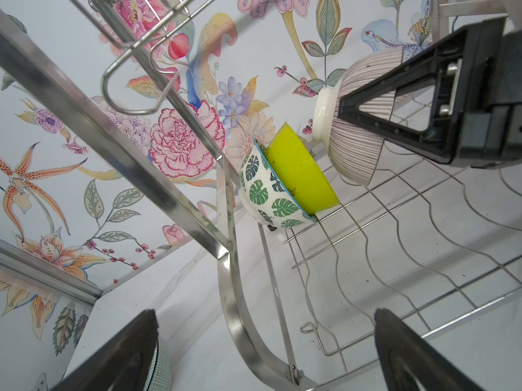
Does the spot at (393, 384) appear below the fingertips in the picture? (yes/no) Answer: yes
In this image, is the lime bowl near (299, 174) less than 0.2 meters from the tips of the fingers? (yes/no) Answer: yes
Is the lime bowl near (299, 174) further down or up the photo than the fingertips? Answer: up
